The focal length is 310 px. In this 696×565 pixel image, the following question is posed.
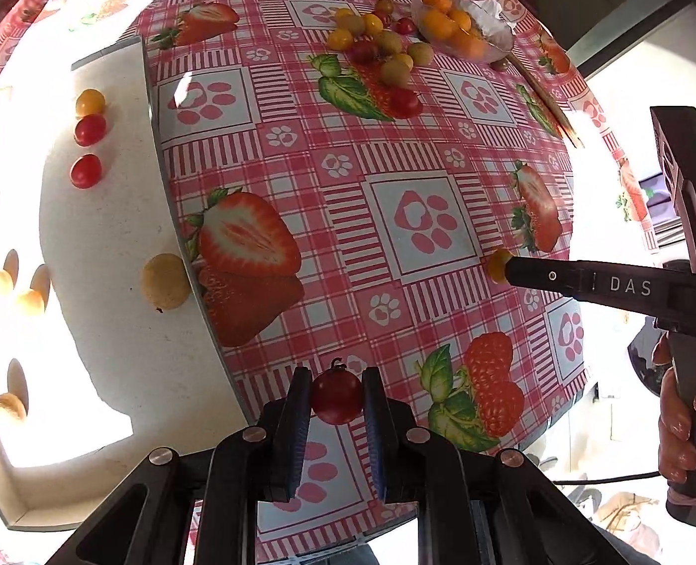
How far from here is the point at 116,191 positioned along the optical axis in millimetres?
138

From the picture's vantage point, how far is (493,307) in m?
0.20

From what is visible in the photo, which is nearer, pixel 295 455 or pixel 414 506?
pixel 295 455

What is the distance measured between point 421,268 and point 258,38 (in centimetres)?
23.3

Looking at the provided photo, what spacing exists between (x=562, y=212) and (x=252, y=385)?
31.5cm

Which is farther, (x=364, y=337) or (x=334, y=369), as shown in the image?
(x=364, y=337)

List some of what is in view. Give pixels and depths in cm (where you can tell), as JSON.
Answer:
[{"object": "pink checked strawberry-print tablecloth", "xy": [335, 197], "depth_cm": 18.1}, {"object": "stem", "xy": [337, 363]}, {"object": "yellow cherry tomato", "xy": [89, 101]}]

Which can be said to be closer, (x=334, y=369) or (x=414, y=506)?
(x=334, y=369)

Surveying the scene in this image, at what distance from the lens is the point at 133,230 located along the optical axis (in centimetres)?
13.9

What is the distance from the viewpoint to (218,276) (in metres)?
0.15

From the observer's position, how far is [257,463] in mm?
69

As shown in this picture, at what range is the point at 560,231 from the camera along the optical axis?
0.798ft

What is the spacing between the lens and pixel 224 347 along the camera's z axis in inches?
5.80

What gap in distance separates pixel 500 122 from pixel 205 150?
0.873ft

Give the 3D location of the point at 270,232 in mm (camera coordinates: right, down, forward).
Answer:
(-43, -28, 166)

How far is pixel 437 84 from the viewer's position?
9.21 inches

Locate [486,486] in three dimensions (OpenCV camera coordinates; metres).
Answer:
(0.036, 0.052, 0.060)

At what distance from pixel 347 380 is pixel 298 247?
0.08 metres
